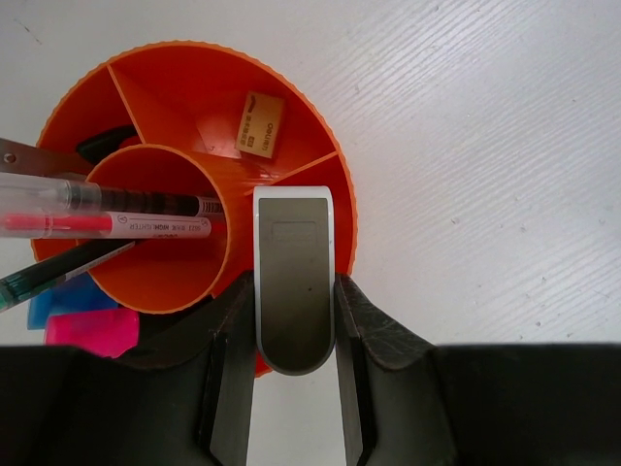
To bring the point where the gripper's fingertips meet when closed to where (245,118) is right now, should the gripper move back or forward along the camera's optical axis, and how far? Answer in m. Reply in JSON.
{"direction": "forward", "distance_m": 0.051}

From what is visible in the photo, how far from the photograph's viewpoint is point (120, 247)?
14.3 cm

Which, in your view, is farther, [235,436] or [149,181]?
[149,181]

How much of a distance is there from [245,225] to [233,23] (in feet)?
0.536

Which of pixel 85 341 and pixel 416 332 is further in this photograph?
pixel 416 332

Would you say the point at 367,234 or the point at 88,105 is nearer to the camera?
the point at 88,105

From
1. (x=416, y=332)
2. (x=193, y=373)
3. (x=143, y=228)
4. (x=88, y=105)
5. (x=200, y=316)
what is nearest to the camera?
(x=193, y=373)

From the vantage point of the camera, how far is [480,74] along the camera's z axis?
0.729ft

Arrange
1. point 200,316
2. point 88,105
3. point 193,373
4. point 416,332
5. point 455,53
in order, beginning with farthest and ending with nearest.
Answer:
1. point 416,332
2. point 455,53
3. point 88,105
4. point 200,316
5. point 193,373

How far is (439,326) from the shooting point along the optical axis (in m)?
0.245

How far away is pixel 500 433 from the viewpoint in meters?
0.030

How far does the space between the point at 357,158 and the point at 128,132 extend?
0.129 m

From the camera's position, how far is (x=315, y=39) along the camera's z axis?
231mm

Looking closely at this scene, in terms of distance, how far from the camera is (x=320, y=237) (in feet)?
0.410

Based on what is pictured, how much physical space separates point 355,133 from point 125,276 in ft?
0.509

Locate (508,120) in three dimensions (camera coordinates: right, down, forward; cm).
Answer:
(11.6, -7.0, 22.4)

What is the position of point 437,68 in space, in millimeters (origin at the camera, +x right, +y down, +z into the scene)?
(74, -101, 225)

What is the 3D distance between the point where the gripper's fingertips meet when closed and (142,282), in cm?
6.2

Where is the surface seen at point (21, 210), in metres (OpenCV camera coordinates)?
(-0.086, -0.008, 0.111)

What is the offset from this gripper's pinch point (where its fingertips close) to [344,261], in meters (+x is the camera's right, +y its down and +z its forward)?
(0.019, -0.007, 0.004)

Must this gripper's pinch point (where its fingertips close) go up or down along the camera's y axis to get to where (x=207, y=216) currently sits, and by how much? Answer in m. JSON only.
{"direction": "up", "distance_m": 0.026}

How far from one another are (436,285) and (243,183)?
0.150m

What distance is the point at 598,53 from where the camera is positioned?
0.213 meters

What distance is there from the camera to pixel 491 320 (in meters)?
0.241

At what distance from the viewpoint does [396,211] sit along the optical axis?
239 mm

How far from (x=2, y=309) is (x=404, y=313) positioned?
20.5 cm

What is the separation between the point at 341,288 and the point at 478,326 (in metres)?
0.161
